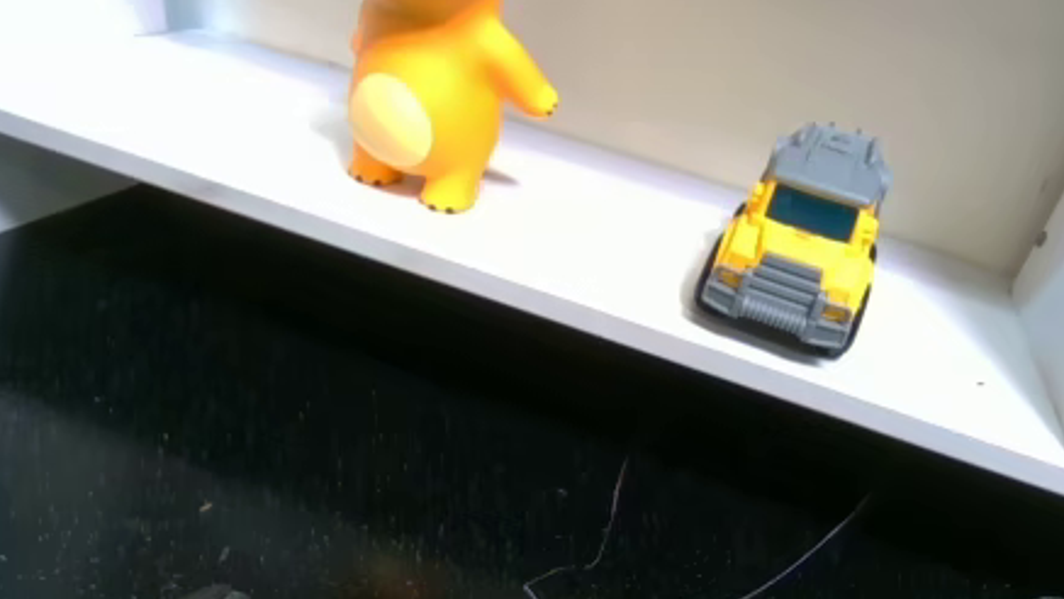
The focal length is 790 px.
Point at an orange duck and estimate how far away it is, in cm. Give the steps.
Location: (432, 88)
Opposite edges: (349, 90), (553, 90)
Span in the image = 553 - 349 = 204 px
True span ≈ 8.5 cm
Depth = focal length · true span / span in the image = 790 · 8.5 / 204 = 32.9 cm
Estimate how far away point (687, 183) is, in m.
0.440
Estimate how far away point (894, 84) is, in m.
0.398
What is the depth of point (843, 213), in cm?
29.6
